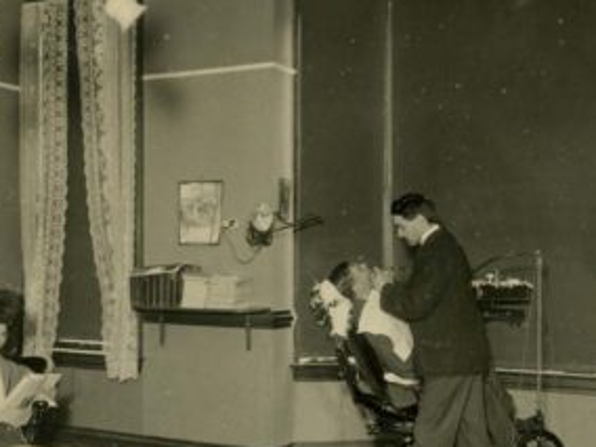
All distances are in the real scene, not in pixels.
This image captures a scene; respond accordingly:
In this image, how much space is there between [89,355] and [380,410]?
8.90ft

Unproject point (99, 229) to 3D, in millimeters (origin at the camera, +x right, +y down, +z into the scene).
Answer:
(-1508, 44, 7206)

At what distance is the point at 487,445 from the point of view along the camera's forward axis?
5338mm

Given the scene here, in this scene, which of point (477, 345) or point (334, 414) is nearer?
point (477, 345)

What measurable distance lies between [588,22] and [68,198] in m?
4.02

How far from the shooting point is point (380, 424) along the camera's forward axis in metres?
5.75

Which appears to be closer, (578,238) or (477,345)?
(477,345)

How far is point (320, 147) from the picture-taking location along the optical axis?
7326mm

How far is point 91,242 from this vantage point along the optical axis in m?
7.42

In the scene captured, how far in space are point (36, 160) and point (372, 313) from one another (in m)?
3.18

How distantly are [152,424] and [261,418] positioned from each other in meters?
0.92

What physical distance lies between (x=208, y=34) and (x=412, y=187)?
6.33 ft

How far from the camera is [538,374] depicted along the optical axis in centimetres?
698

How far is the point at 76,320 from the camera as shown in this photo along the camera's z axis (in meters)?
7.48

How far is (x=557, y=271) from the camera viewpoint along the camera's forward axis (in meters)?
7.13

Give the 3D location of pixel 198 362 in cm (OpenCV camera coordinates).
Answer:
(-73, 101, 695)

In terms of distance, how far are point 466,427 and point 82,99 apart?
3.83 metres

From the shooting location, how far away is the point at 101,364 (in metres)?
7.31

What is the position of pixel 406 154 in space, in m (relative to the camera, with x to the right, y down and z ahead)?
(0.81, -0.52, 7.57)

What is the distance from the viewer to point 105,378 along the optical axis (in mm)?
7290

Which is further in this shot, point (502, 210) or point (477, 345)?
point (502, 210)
